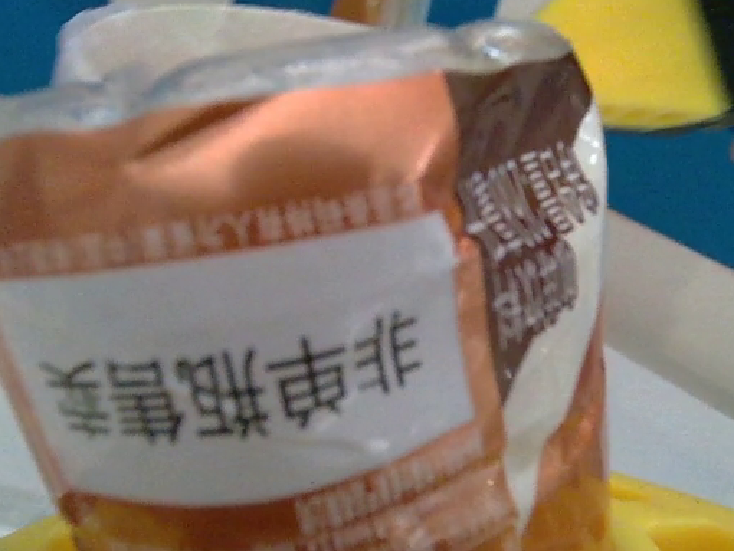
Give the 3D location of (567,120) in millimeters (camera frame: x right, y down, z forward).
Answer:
(23, -18, 64)

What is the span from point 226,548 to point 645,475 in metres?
0.561

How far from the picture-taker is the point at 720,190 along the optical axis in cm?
59.9

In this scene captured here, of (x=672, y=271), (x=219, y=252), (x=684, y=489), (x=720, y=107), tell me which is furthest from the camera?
(x=672, y=271)

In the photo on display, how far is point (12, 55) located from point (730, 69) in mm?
477

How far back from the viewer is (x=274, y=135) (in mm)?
49

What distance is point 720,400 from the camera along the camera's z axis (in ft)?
2.213

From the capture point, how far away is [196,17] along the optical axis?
37.1 cm

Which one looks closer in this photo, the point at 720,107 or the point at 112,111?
the point at 112,111

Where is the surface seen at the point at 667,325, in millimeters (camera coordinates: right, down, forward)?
(374, 63, 686)

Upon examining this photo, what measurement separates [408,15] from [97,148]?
777mm

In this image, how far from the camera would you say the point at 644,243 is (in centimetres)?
66.9

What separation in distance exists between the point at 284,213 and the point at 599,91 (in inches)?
4.66

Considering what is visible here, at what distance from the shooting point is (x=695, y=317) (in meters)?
0.660

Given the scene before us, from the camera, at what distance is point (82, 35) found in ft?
0.921

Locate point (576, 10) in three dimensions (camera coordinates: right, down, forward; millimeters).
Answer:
(52, -65, 137)

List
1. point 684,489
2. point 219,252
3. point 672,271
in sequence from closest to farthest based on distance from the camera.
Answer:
point 219,252, point 684,489, point 672,271

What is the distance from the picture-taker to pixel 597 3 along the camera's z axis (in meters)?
0.139

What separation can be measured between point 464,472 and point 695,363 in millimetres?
745

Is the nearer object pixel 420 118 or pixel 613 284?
pixel 420 118

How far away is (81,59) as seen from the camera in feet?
0.850

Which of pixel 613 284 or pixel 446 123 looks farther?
pixel 613 284
